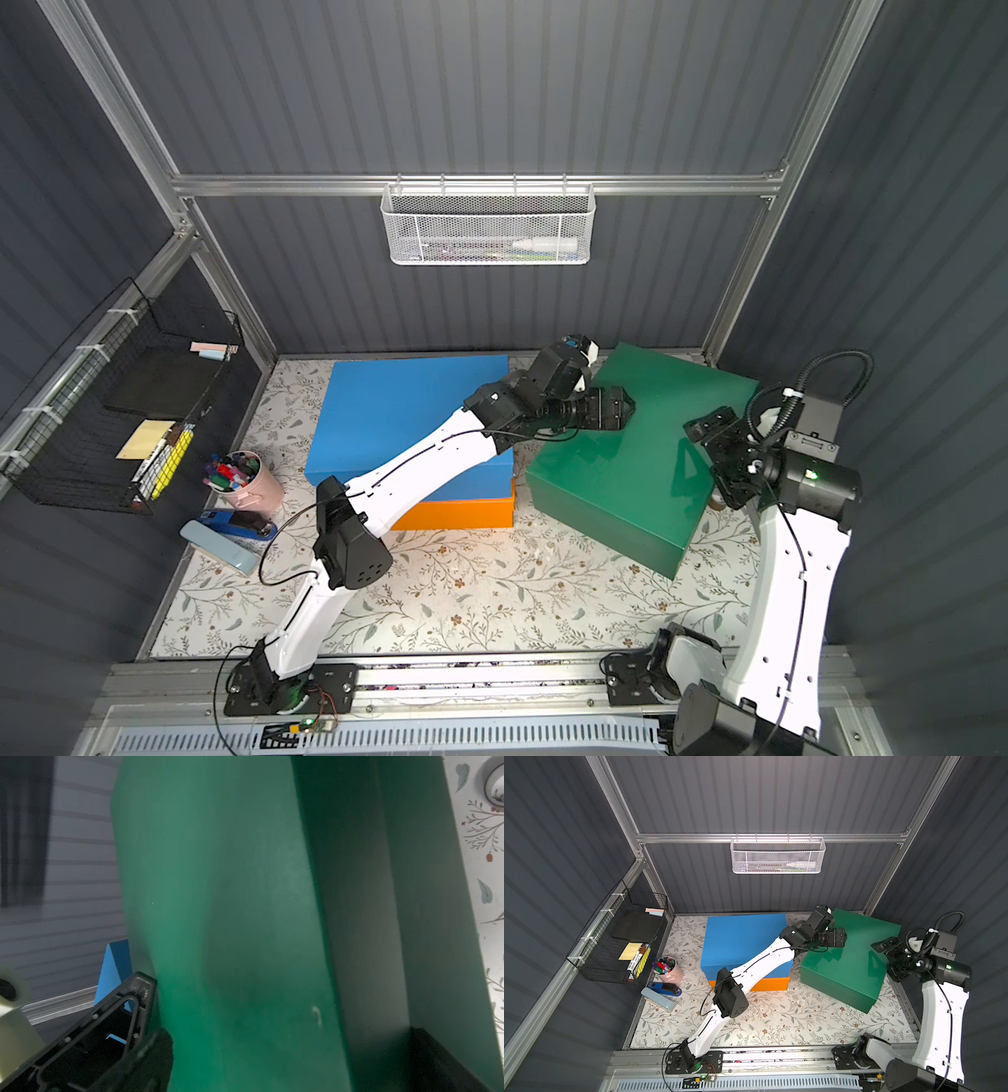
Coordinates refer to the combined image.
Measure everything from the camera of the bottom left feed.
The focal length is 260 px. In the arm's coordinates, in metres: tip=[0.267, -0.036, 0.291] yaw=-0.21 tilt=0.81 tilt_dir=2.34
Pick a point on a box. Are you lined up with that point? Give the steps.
Box: at (236, 868)
Spot straight below the gripper: (451, 934)
Error right in the picture ≈ -0.012 m
Error up in the picture ≈ 0.060 m
Picture right, in the arm's axes = (cos(yaw), sin(yaw)) = (cos(-0.21), sin(-0.21)) = (0.978, -0.208)
Picture up, in the arm's axes = (-sin(yaw), cos(yaw)) = (0.208, 0.978)
Move = error right × picture right + error up × picture up = -0.012 × (0.978, -0.208) + 0.060 × (0.208, 0.978) = (0.001, 0.061) m
Goal = tip + move = (0.267, -0.036) + (0.001, 0.061) = (0.268, 0.025) m
Length of the move = √(0.001² + 0.061²) = 0.061 m
Lined up (within 0.02 m)? 0.061 ≥ 0.02, so no
